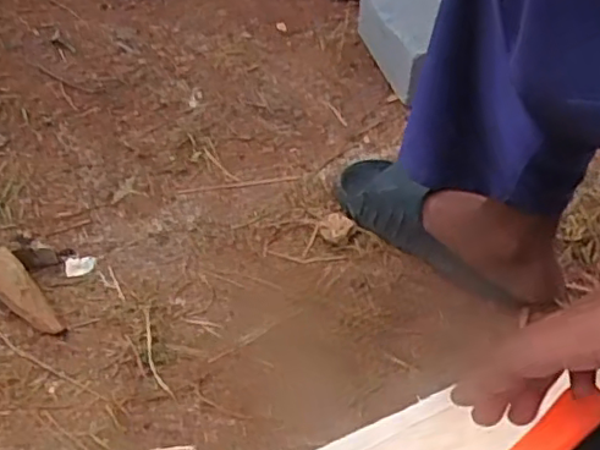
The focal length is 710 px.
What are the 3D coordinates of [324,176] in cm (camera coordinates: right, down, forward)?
(3.2, -6.4, 94.0)

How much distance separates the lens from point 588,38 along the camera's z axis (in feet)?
1.45

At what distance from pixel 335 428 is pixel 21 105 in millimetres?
659

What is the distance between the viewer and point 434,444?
453 mm

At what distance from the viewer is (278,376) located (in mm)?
737

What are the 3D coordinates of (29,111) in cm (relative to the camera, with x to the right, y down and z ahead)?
(-39.0, -16.3, 100.3)

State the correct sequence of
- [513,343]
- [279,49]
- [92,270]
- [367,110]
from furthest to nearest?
[279,49] → [367,110] → [92,270] → [513,343]

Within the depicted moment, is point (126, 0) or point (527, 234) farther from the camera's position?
point (126, 0)

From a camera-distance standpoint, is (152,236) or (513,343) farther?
(152,236)

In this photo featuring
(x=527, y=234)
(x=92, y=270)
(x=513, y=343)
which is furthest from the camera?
(x=92, y=270)

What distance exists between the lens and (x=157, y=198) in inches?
36.09

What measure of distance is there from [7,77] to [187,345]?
1.839ft

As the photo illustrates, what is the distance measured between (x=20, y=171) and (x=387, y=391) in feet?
1.87

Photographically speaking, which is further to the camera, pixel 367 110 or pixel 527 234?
pixel 367 110

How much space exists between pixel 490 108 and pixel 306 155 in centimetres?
37.9

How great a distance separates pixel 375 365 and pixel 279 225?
0.23 meters

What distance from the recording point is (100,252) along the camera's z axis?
2.802 feet

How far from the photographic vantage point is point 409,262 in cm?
83.3

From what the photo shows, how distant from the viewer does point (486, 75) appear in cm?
60.3

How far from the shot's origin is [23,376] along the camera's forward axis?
0.73m

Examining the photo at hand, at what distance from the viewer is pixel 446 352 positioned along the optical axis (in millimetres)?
747

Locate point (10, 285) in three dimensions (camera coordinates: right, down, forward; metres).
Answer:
(-0.328, 0.068, 0.781)

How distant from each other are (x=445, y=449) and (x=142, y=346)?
1.311 ft
